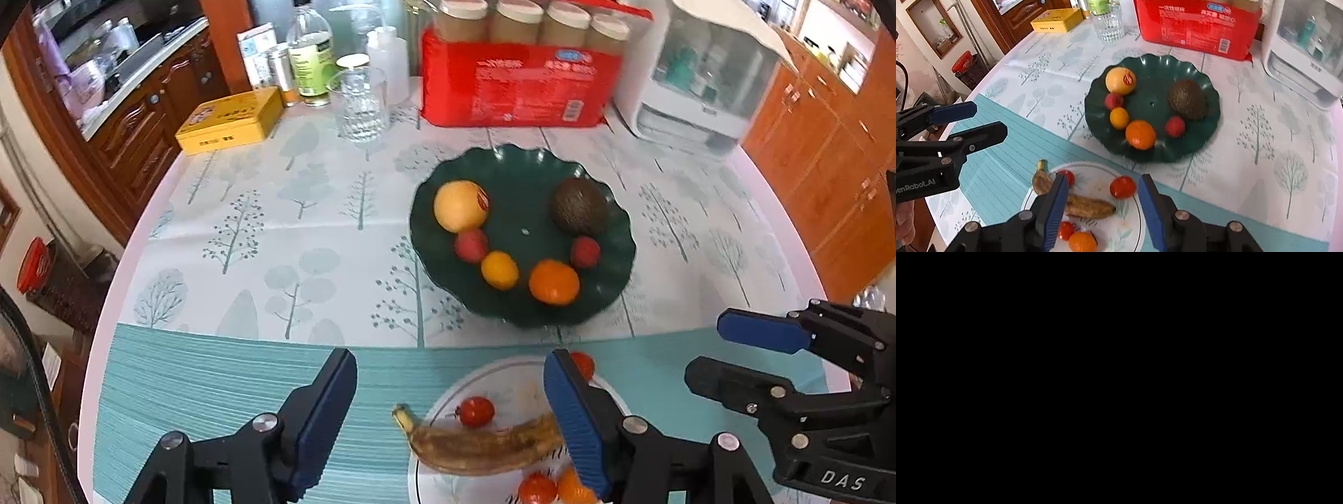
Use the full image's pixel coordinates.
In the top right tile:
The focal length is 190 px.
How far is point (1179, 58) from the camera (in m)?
0.390
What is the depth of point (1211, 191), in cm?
23.6
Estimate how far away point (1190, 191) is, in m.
0.246
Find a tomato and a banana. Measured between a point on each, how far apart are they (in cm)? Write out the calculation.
Tomato: at (1123, 186), depth ≈ 24.8 cm
Banana: at (1086, 208), depth ≈ 23.9 cm
Offset in the image plane ≈ 5.6 cm
Depth offset = 24.8 - 23.9 = 0.9 cm
Straight-line distance = √(offset in the image plane² + depth offset²) = √(5.6² + 0.9²) = 5.7 cm
